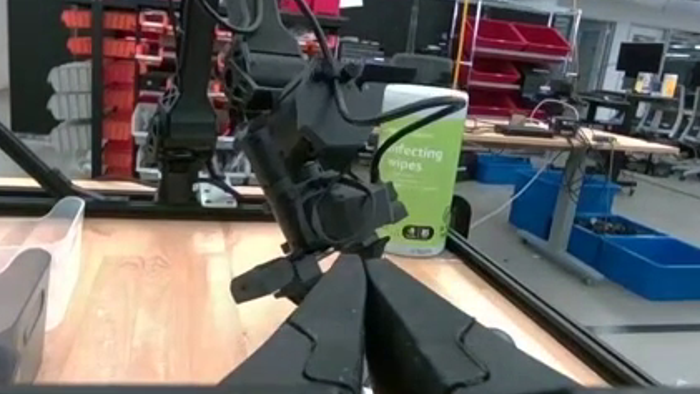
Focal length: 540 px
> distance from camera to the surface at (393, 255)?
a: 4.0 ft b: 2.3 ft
b
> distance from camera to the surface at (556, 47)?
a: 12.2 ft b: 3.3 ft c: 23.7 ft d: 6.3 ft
a
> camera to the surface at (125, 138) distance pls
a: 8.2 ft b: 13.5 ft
a
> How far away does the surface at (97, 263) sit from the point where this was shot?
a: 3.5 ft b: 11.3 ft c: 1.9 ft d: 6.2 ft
c
